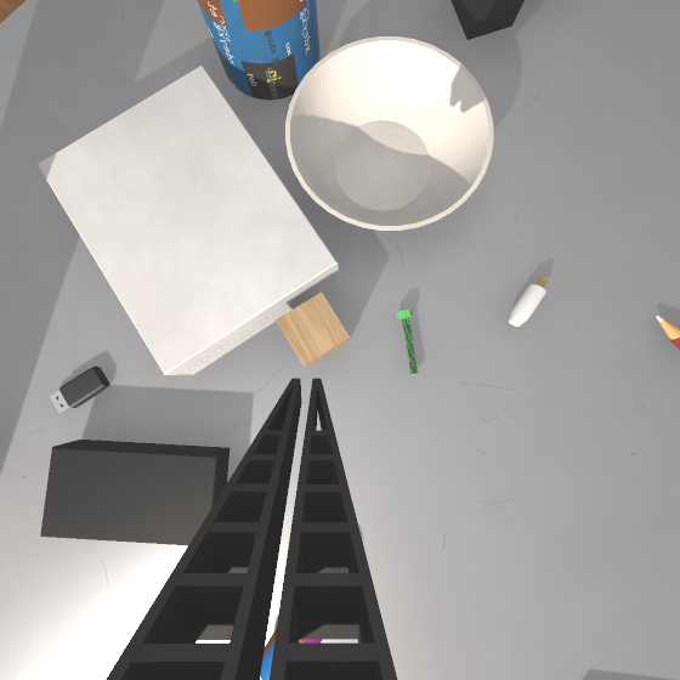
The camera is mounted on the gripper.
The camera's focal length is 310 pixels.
[INFO] farther one between point (326, 10) and point (16, 581): Point (326, 10)
[INFO] more distant: the box @ (190, 224) or the bowl @ (389, 134): The bowl
[INFO] range to the plug @ (528, 301): 21.2 cm
[INFO] the bolt @ (408, 338) camera depth: 21.5 cm
[INFO] the cube @ (313, 329) distance from lens: 19.0 cm
[INFO] camera range to point (136, 588): 20.8 cm
[INFO] distance camera to point (217, 72): 24.2 cm
[INFO] point (582, 361) depth: 21.9 cm
